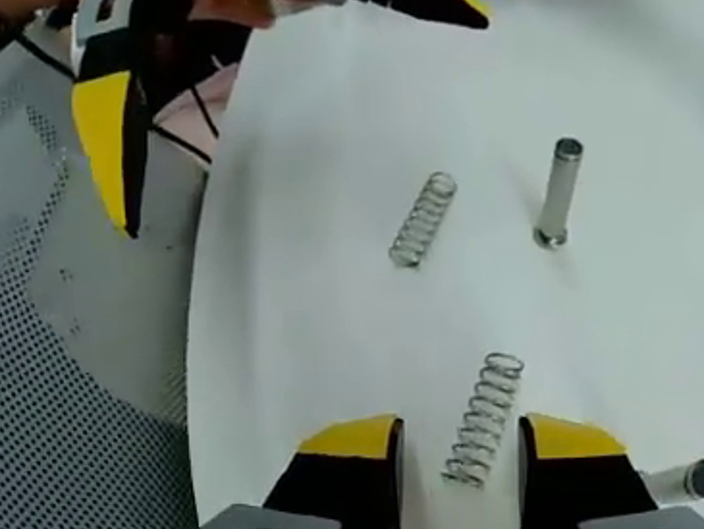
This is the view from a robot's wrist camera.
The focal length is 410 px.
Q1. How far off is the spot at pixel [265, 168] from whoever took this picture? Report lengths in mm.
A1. 259 millimetres

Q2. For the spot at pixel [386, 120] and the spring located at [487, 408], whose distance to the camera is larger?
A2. the spot at pixel [386, 120]

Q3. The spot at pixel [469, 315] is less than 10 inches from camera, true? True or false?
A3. true

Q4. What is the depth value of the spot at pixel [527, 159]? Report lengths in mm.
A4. 211 millimetres

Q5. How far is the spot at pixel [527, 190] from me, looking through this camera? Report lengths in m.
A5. 0.198 metres

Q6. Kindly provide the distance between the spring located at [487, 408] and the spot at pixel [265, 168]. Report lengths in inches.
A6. 7.7 inches

